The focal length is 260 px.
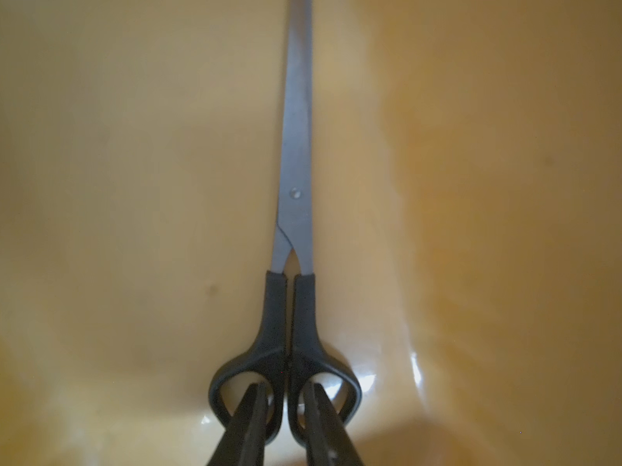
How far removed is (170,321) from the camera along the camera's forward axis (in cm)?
8.0

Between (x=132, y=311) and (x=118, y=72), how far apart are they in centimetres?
6.9

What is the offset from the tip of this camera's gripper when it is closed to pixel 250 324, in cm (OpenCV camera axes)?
(-1.2, -2.4, -0.8)

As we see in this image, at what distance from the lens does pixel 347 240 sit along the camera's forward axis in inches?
3.29

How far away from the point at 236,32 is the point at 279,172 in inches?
1.56

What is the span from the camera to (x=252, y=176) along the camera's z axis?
0.08 meters

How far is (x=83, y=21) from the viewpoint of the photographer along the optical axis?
0.232ft

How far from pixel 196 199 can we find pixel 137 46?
45mm

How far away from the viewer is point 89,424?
0.09 m

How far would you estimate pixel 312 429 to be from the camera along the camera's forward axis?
0.225 ft

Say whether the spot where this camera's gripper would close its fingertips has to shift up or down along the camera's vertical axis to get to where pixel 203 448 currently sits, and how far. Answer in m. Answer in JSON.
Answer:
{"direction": "down", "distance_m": 0.019}

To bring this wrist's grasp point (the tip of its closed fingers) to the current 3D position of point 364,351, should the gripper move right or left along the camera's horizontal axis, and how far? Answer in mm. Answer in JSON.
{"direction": "right", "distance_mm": 26}

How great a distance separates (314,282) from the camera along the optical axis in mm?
85

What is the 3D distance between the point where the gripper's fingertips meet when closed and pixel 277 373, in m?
0.01

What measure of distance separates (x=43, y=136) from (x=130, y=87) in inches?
1.18

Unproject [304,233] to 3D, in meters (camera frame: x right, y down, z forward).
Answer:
(-0.002, 0.000, 0.081)

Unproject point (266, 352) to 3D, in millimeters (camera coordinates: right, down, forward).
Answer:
(-15, 38, 85)

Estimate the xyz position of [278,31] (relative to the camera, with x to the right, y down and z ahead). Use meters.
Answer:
(-0.010, -0.056, 0.078)

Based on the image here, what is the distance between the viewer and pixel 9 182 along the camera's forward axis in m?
0.07

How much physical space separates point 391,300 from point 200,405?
73mm

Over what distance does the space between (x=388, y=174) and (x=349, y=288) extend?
0.04 metres

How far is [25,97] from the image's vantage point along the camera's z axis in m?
0.07
